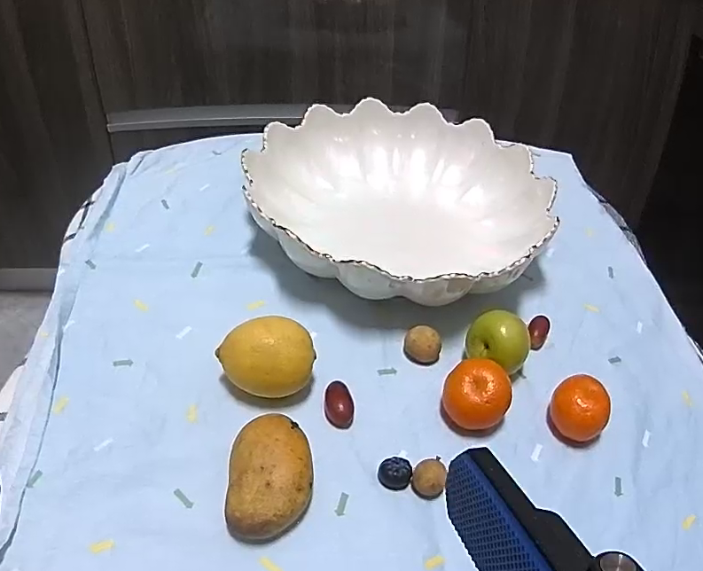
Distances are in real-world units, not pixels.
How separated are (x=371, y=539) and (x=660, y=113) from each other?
0.90m

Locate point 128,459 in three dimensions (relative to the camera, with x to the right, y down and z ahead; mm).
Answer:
(-137, 111, 309)

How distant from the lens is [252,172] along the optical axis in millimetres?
468

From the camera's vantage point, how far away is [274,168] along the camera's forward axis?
502 mm

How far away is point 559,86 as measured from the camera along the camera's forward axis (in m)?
0.82

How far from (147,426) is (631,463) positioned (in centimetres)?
33.6

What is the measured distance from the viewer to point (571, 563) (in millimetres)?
74

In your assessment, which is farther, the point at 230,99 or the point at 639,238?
the point at 639,238

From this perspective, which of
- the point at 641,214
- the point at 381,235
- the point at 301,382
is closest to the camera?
the point at 301,382

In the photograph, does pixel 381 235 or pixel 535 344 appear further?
pixel 381 235

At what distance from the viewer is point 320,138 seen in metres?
0.55

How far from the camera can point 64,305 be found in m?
0.39

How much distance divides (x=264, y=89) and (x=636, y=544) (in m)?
0.76

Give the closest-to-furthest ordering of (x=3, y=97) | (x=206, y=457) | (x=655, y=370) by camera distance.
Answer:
(x=206, y=457), (x=655, y=370), (x=3, y=97)

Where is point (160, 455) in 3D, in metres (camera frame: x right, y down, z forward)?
(-0.117, 0.107, 0.315)

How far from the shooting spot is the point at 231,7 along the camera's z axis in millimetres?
709

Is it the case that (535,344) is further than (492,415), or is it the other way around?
(535,344)

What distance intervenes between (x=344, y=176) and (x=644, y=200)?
2.259 ft

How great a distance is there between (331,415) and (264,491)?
8.0 centimetres

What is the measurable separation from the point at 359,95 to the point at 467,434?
61.8 cm

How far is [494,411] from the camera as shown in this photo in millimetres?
335

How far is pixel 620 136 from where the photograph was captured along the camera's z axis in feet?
2.90

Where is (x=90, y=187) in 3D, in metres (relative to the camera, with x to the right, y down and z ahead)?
(-0.461, -0.181, 0.888)
